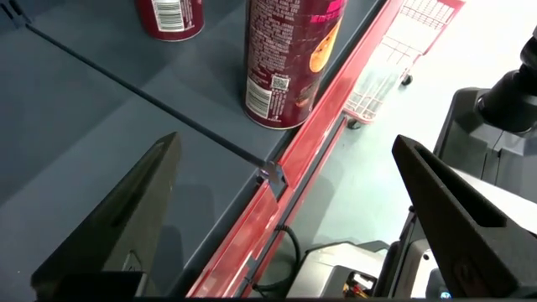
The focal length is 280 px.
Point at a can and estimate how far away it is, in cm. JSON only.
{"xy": [294, 25], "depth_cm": 16.9}
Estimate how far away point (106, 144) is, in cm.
22.7
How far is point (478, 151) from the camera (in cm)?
44.0
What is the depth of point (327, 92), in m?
0.281
